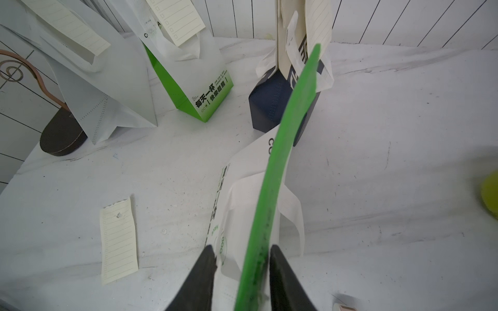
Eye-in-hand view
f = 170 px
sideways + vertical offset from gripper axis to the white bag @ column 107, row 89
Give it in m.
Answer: 0.249 left and 0.047 up
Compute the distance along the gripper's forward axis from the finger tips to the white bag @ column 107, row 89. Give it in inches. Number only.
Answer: 10.7
